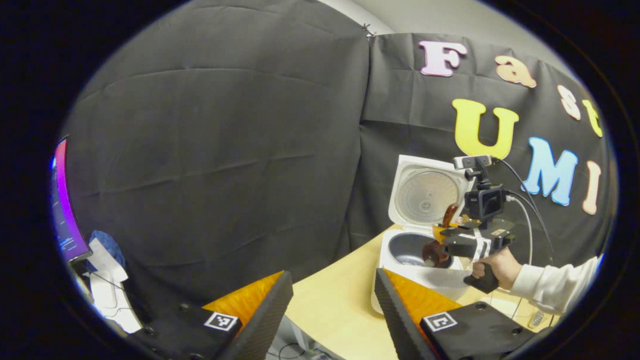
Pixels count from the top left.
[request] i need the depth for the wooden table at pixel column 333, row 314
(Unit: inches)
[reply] The camera is 15.0 inches from the wooden table at pixel column 333, row 314.
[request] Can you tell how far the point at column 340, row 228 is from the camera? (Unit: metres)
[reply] I'd estimate 1.131 metres.
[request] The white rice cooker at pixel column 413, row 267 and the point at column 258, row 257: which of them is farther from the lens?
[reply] The point at column 258, row 257 is the more distant one.
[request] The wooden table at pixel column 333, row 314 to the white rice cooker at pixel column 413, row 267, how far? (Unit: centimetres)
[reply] My estimate is 26.1 centimetres.
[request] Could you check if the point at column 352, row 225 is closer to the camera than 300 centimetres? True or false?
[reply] true
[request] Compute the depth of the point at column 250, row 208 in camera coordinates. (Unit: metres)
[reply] Its depth is about 0.747 metres.
